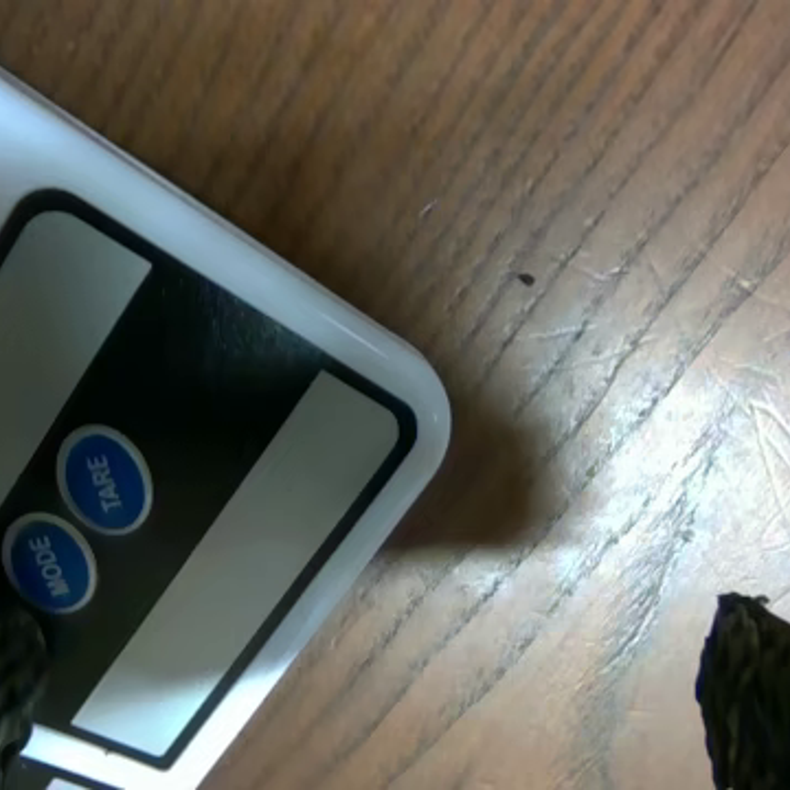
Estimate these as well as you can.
- Relative to the hand, does the white scale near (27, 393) fall on the left or right?
= left
